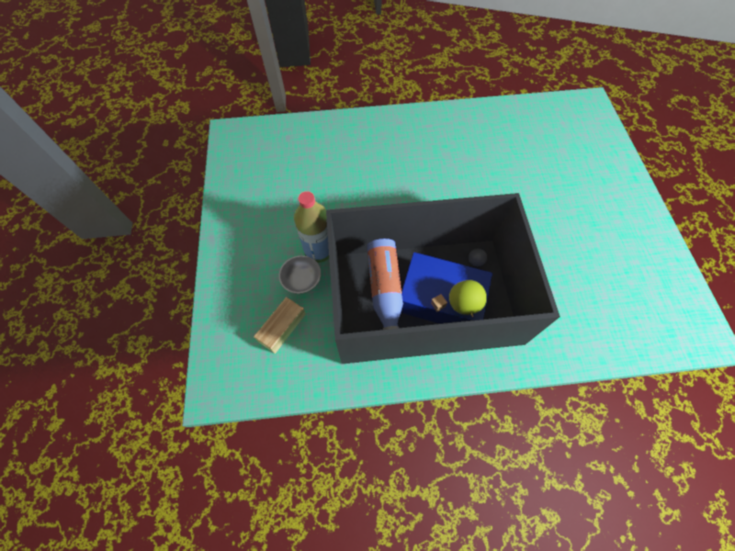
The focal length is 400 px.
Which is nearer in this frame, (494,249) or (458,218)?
(458,218)

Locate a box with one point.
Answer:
(436, 283)

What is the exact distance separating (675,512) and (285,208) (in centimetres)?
175.0

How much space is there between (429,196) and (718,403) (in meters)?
1.595

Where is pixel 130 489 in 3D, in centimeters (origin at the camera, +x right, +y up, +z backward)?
(-89.3, -80.6, -150.0)

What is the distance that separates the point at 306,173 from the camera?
102.3 cm

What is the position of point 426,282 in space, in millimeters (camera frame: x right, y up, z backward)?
(120, -14, -808)

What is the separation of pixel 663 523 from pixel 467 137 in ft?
5.080

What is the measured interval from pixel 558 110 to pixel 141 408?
184.7cm

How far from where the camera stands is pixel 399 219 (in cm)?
80.9

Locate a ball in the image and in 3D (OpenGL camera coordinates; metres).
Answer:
(478, 257), at (0.241, 0.039, -0.866)

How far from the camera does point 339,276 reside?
88.9 cm

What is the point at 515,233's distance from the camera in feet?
2.604

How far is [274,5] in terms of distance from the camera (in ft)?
7.200

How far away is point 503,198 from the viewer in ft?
2.556

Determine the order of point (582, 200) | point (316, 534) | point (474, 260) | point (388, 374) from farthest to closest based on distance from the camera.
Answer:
1. point (316, 534)
2. point (582, 200)
3. point (474, 260)
4. point (388, 374)

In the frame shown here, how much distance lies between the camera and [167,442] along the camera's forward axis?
5.151 ft

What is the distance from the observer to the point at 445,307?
30.87 inches

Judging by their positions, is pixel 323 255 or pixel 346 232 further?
pixel 323 255

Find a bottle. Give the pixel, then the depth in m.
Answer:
[312,227], 0.782 m

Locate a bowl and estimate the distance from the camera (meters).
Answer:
(299, 275), 0.891 meters
